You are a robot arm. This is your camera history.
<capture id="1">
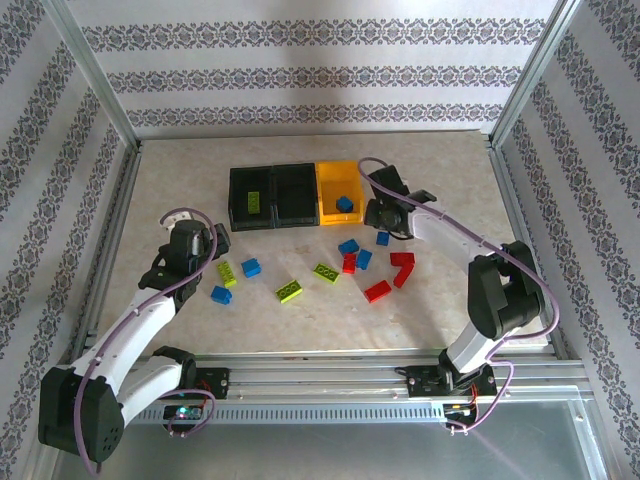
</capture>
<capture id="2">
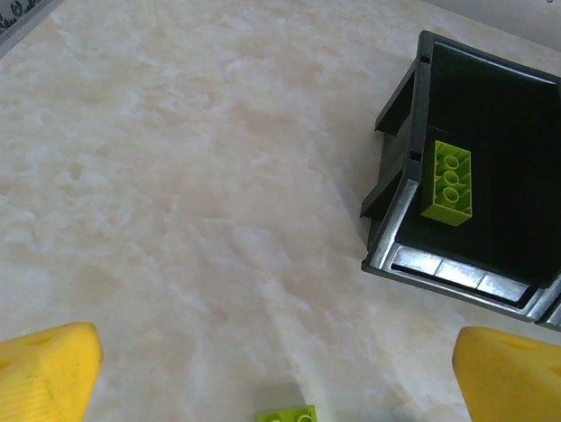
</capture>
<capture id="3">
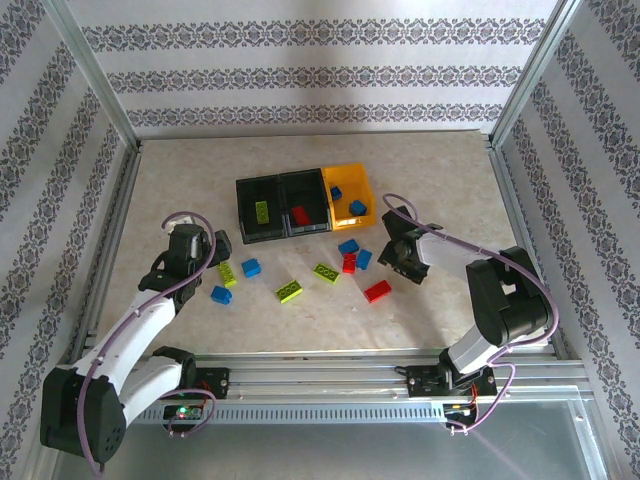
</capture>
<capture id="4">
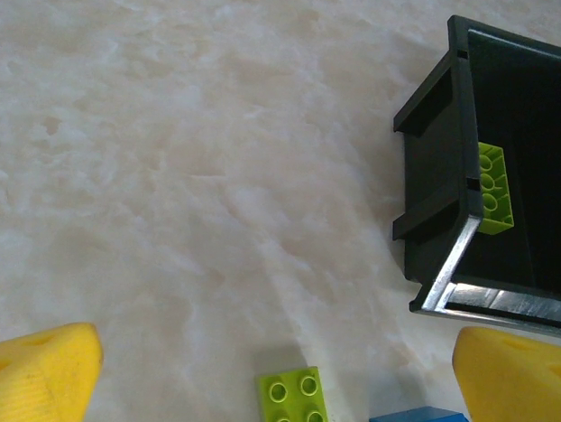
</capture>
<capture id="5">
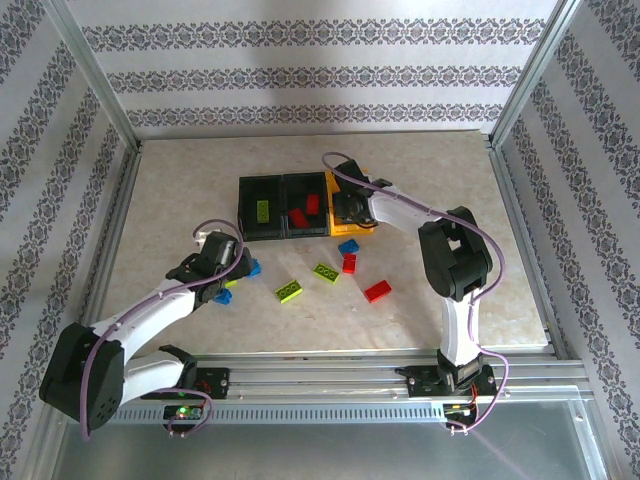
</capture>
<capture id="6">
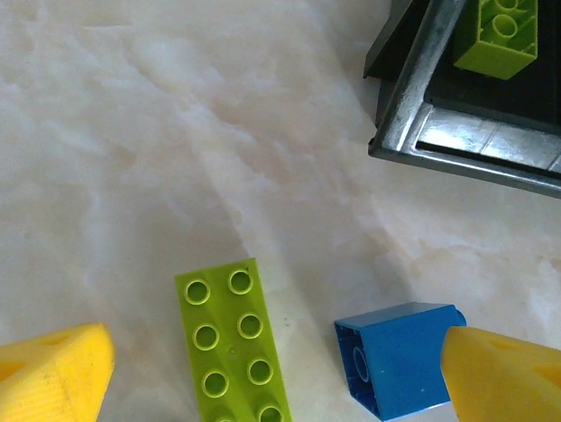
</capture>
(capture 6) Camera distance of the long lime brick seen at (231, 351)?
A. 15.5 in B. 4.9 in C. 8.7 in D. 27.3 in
B. 4.9 in
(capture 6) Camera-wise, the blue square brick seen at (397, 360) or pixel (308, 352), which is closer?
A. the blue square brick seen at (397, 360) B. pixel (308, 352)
A. the blue square brick seen at (397, 360)
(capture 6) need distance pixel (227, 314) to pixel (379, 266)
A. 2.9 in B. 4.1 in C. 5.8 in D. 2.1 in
A. 2.9 in
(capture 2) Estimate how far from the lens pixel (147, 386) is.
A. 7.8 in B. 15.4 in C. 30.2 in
A. 7.8 in
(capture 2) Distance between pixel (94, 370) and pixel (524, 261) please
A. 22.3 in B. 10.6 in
B. 10.6 in
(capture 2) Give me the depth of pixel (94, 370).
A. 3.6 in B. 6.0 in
A. 3.6 in
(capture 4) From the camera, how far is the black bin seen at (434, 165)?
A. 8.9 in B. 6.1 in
A. 8.9 in
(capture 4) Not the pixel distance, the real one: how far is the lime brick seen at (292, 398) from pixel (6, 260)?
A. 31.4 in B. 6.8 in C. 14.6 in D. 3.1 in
B. 6.8 in
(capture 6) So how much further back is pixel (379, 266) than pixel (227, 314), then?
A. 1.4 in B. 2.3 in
A. 1.4 in
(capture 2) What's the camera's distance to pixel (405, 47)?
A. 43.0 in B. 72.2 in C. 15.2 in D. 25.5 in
C. 15.2 in
